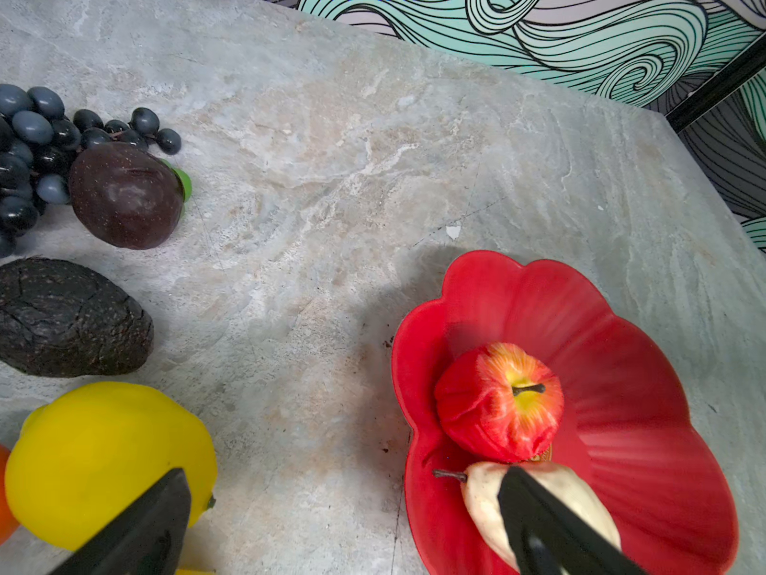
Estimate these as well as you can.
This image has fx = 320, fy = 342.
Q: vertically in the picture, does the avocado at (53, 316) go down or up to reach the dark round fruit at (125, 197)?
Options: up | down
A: up
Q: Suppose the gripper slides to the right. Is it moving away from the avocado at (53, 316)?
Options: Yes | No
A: Yes
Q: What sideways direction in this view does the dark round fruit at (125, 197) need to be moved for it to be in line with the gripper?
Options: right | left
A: right
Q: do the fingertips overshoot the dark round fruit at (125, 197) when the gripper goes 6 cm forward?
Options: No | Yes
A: No
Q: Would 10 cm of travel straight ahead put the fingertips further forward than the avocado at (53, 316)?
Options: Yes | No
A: Yes
